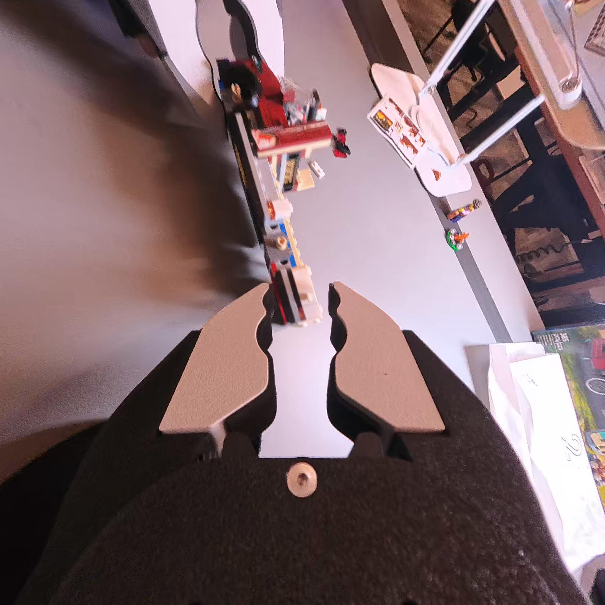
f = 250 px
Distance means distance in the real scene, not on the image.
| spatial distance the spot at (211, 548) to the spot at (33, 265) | 7.1 in |
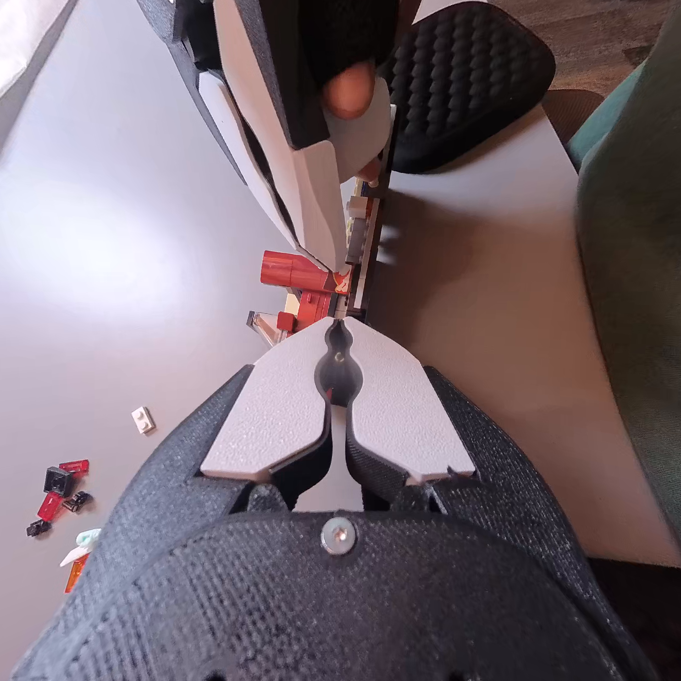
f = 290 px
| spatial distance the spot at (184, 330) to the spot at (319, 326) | 5.6 in |
